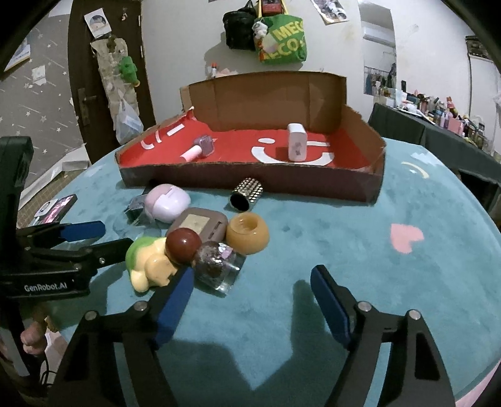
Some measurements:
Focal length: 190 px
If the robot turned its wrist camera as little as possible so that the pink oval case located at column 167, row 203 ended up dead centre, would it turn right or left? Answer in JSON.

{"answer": "left"}

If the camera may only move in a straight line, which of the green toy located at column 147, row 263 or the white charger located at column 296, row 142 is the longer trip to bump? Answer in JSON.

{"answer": "the white charger"}

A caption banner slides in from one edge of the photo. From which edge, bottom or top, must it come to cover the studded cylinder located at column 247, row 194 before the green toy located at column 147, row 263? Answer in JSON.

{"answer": "top"}

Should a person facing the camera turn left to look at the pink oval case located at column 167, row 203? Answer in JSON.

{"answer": "no"}

